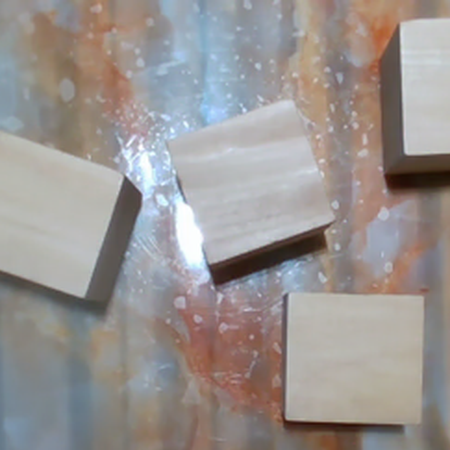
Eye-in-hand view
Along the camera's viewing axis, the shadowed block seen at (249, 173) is 37.0 centimetres out.
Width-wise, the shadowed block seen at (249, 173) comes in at 5.8 centimetres.
